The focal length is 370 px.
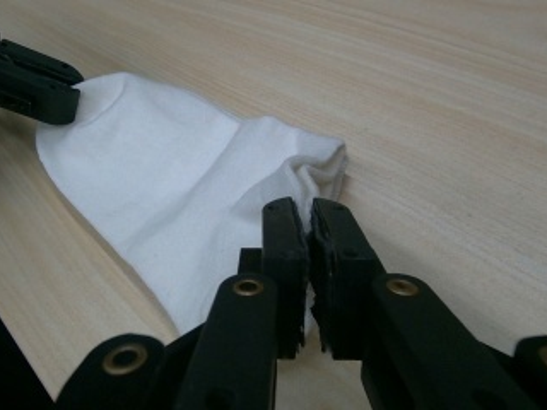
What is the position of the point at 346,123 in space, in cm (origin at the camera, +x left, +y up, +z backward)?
(-3.2, 3.6, -16.6)

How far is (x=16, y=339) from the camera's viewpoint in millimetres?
157

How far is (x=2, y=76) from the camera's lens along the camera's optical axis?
0.170m

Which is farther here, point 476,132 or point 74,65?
point 74,65

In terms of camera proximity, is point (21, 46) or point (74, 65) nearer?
point (21, 46)

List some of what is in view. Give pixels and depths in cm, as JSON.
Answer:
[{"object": "sock", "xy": [164, 187], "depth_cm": 17.1}]

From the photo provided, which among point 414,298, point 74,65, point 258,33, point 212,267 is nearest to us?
point 414,298

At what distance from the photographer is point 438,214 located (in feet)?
0.449

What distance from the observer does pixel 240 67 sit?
0.653ft

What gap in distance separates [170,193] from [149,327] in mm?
58

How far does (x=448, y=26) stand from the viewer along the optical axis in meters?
0.177

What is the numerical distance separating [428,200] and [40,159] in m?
0.201

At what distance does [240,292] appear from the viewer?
0.069m

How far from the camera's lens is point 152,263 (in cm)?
14.0

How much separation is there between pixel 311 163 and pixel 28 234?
0.485ft

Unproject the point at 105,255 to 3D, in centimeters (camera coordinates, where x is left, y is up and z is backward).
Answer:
(7.5, -2.2, -16.5)

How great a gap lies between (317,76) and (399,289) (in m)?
0.138

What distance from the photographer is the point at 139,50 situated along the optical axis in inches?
9.03
